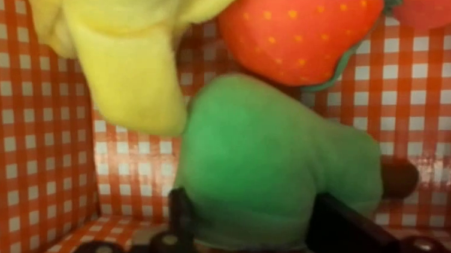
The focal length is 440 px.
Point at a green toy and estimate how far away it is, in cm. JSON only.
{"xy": [268, 155], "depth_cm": 15.1}
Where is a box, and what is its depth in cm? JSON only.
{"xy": [18, 180], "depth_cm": 17.3}
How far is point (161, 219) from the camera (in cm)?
21.2
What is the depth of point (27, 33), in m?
0.178
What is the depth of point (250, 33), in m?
0.157
